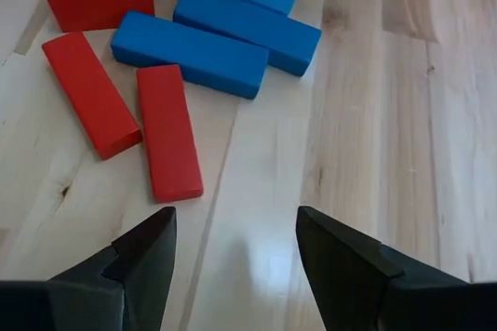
For someone standing across from the camera and looking straight back at it, is the red bar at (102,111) to the left or right of the blue block at (222,63)?
Right.
In Hebrew reading order, which of the blue block at (222,63) or the red bar would be read last?
The red bar.
